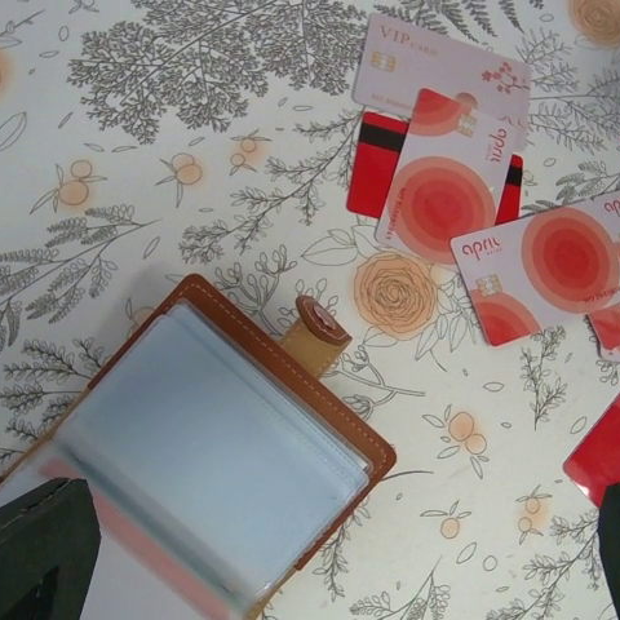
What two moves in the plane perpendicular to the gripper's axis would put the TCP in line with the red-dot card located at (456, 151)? right: 2.1in, up: 1.0in
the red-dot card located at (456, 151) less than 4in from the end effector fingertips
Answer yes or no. no
